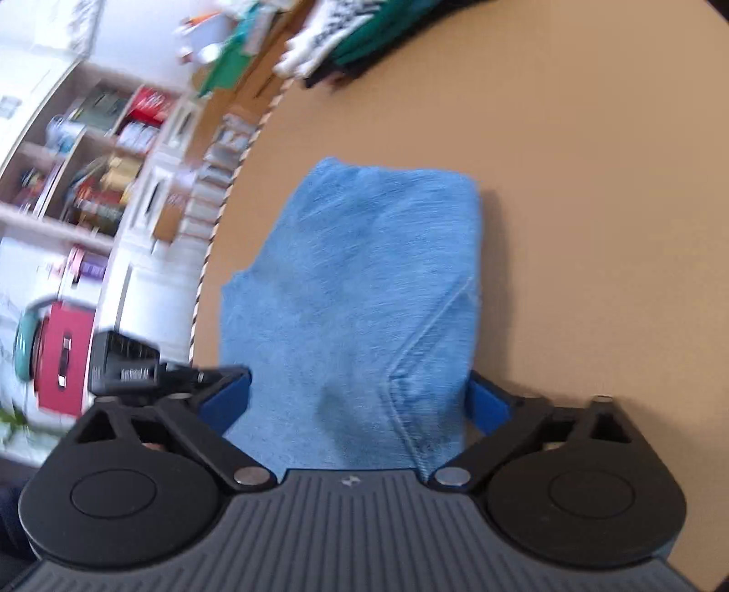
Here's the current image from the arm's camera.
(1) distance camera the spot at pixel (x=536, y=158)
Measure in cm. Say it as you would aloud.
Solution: Fourteen centimetres
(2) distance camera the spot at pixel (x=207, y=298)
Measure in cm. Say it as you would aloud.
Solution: Fifty-seven centimetres
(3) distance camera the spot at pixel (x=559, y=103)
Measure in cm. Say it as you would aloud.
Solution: Thirteen centimetres
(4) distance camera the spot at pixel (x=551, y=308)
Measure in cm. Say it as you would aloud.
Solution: Twelve centimetres
